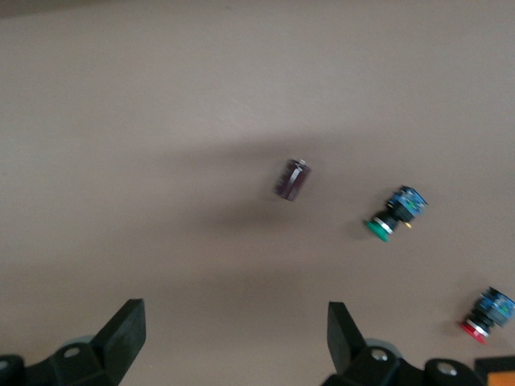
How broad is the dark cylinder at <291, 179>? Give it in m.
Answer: 0.03 metres.
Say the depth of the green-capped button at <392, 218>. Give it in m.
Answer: 0.43 metres.
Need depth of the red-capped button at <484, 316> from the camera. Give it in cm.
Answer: 46 centimetres.
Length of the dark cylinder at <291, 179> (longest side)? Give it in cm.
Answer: 6 centimetres.
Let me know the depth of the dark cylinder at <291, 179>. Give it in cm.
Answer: 42 centimetres.
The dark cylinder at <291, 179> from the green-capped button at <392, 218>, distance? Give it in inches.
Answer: 6 inches.
